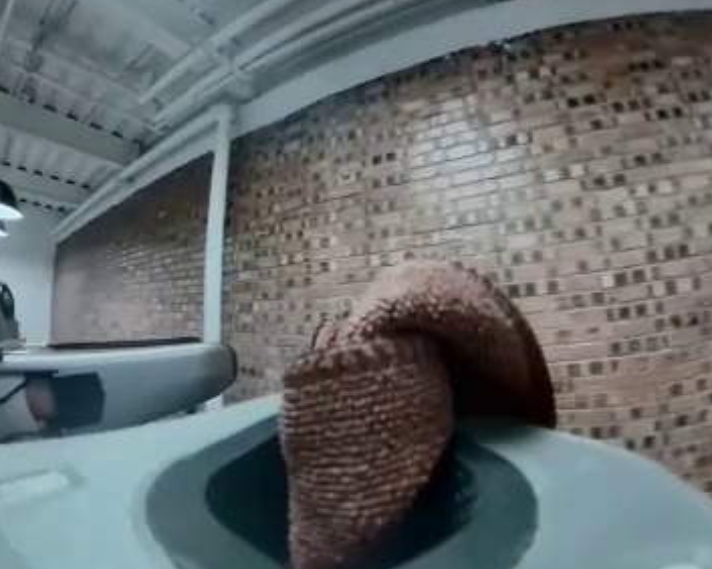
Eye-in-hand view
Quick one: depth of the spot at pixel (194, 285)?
198 centimetres.
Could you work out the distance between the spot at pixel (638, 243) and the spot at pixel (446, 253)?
73 centimetres.
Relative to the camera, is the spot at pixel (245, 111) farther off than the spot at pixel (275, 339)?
Yes.
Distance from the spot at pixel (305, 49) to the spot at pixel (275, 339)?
181 centimetres.
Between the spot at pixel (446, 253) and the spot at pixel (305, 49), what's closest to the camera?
The spot at pixel (446, 253).
